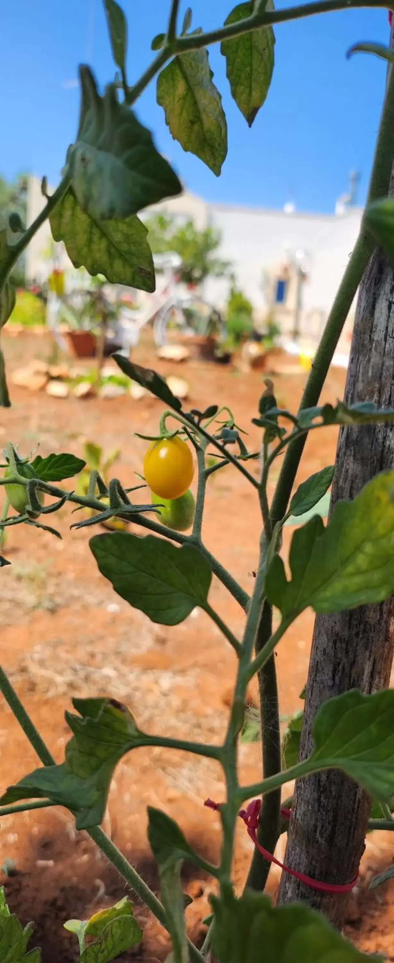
width of the ripe yellow cherry tomato near <168, 467> in scene: 2 centimeters
3D distance between the ripe yellow cherry tomato near <168, 467> and the red plastic tie near <252, 832>: 16 centimeters
